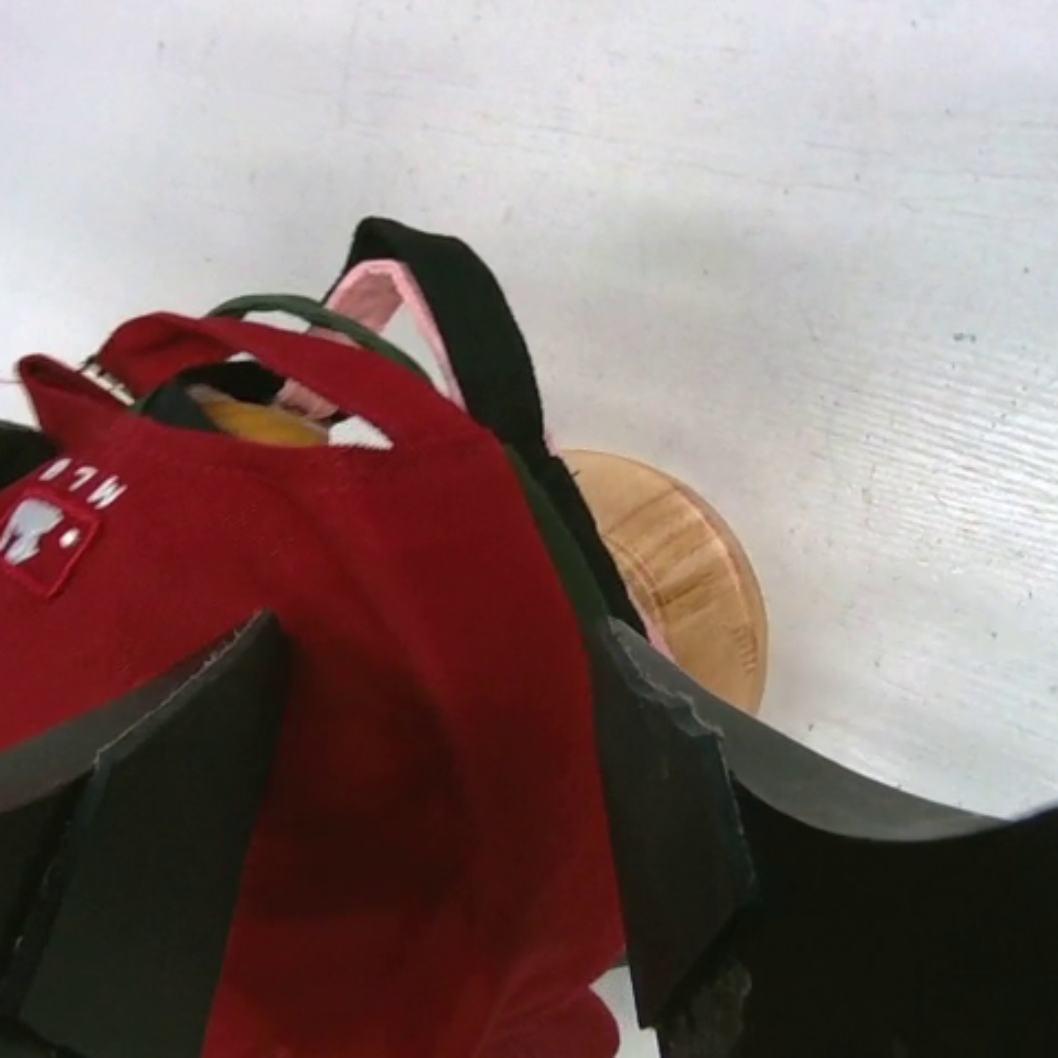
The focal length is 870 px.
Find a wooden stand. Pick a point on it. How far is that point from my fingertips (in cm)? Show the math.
Where the fingertips would meet: pixel (433, 638), depth ≈ 14.9 cm
Wooden stand: pixel (682, 563), depth ≈ 31.9 cm
Ahead = object depth − fingertip depth = 31.9 − 14.9 = 17.0 cm
Right of the fingertips ≈ 8.5 cm
Down from the fingertips ≈ -0.9 cm
Total distance = √(ahead² + right² + down²) = √(17.0² + 8.5² + (-0.9)²) = 19.0 cm
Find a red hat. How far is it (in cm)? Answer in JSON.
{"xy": [428, 909], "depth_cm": 14.9}
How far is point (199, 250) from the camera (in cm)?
49.3
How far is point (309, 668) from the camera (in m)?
0.146
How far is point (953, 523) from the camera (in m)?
0.297
